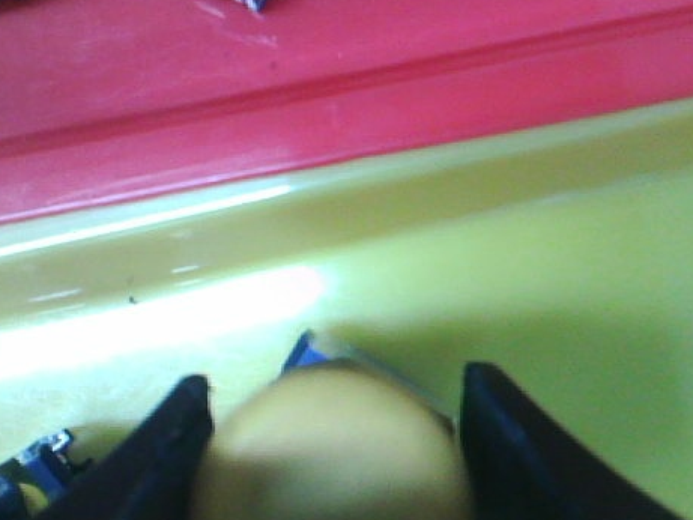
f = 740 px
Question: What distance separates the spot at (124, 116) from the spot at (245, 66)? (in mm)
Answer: 32mm

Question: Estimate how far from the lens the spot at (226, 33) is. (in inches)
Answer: 7in

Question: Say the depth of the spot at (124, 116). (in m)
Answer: 0.18m

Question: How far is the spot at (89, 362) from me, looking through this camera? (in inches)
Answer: 7in

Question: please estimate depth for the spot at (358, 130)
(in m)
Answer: 0.15m

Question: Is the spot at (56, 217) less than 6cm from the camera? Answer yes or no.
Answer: no

